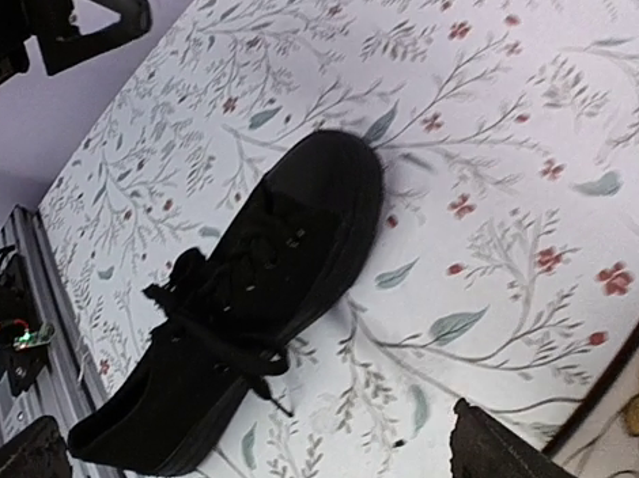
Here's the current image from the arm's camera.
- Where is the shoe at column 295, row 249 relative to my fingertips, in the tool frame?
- It's 0.021 meters to the right, 0.034 meters down and 0.143 meters forward.
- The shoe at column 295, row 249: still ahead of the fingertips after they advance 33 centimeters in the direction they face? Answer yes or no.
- no
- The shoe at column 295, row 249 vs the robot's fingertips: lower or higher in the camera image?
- The shoe at column 295, row 249 is higher in the camera image.
